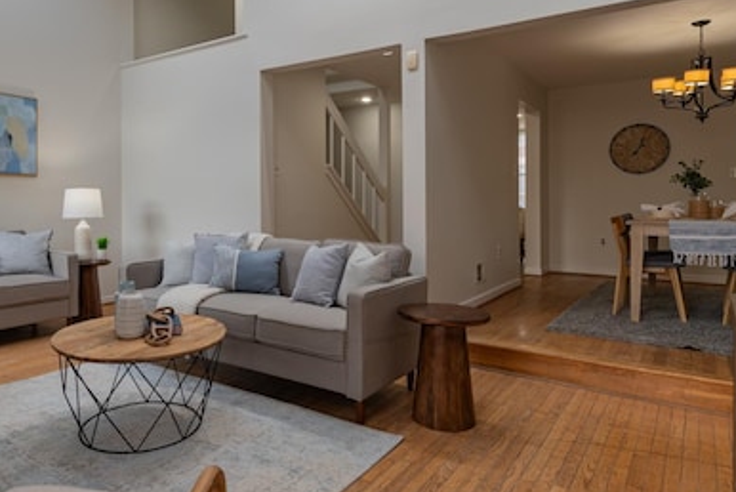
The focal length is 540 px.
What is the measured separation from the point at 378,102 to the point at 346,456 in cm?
566

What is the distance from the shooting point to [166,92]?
511cm

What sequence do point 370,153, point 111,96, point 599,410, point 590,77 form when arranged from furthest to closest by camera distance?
point 370,153 > point 590,77 > point 111,96 > point 599,410

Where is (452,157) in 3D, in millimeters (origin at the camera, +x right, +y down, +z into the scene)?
(638, -727, 4405)

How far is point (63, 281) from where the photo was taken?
4.17 meters

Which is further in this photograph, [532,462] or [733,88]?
[733,88]

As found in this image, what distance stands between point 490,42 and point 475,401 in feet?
10.6

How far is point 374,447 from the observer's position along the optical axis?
8.84 ft

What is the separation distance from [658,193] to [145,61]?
6.21 metres

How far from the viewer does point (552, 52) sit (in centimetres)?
557

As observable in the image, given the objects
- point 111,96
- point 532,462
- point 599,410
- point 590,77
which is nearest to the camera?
point 532,462

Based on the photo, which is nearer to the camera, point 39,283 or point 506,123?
point 39,283

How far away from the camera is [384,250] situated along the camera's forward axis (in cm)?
347

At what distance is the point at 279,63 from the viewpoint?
4.41 meters

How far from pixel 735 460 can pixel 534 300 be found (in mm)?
3534

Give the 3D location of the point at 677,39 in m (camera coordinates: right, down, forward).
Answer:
(2.77, -1.93, 5.33)

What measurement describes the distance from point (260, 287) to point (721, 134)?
6.00 m

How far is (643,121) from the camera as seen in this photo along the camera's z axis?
7171 millimetres

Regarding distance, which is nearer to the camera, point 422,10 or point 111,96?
point 422,10

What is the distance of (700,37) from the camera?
526cm

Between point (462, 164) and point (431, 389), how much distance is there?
2226 millimetres

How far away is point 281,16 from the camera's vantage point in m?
4.35

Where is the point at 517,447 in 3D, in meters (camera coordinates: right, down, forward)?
(0.66, 0.92, 2.81)
